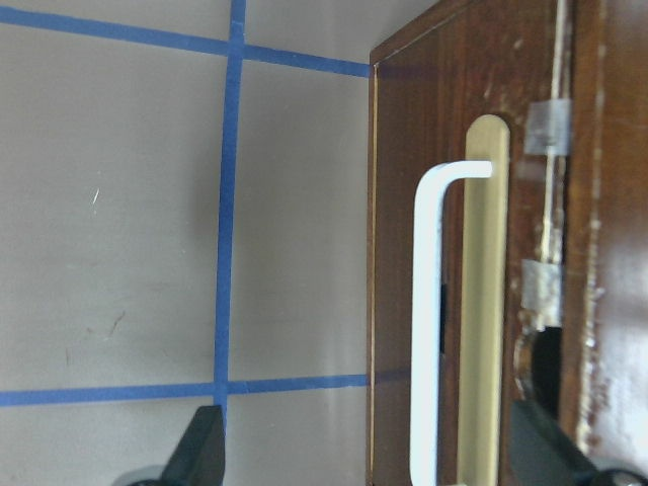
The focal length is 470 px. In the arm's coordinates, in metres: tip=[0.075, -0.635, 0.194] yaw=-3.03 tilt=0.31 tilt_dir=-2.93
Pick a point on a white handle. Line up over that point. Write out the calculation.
White handle: at (430, 191)
Where the gripper would land: (266, 303)
Gap right in the image ≈ 0.047 m
Gap up in the image ≈ 0.075 m
Image right, in the arm's axes = (cos(yaw), sin(yaw)) = (cos(-3.03), sin(-3.03)) = (-0.994, -0.111)
Image up, in the arm's axes = (-sin(yaw), cos(yaw)) = (0.111, -0.994)
Move = gap right * image right + gap up * image up = 0.047 * (-0.994, -0.111) + 0.075 * (0.111, -0.994) = (-0.038, -0.080) m
New position = tip + move = (0.075, -0.635) + (-0.038, -0.080) = (0.037, -0.715) m
Distance to move = sqrt((-0.038)^2 + (-0.080)^2) = 0.089 m
Lined up already (within 0.02 m)? 0.089 >= 0.02, so no
